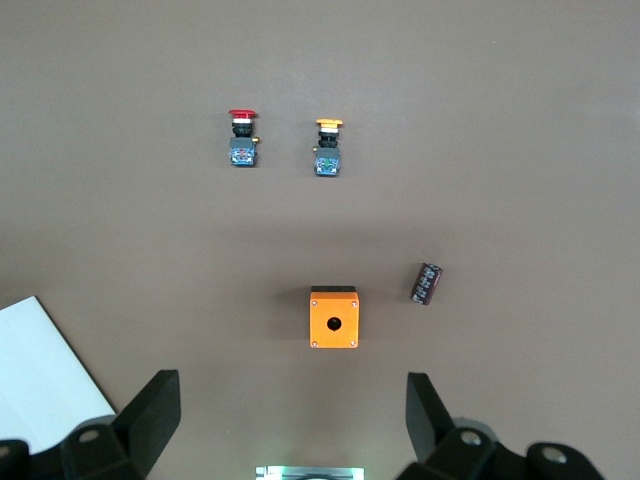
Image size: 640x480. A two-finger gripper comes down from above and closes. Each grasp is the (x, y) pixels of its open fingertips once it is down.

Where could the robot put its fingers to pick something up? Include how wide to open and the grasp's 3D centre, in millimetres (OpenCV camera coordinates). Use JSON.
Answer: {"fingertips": [[323, 116], [329, 177]], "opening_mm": 89, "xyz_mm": [6, -139, 575]}

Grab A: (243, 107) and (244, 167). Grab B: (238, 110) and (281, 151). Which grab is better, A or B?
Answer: A

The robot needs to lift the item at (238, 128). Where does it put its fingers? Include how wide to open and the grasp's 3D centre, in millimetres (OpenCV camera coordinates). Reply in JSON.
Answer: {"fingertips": [[226, 137], [265, 138]], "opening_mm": 58, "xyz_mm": [-113, -153, 571]}

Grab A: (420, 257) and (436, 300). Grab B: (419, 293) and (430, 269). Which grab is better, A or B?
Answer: A

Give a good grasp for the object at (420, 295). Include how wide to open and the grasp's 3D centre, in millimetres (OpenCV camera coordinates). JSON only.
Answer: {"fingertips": [[420, 307], [429, 255]], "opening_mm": 89, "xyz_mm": [164, 65, 619]}

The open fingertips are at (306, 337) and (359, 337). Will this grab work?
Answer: Yes

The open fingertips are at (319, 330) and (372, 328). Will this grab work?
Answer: No

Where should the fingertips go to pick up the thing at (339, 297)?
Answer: [[304, 315], [362, 315]]

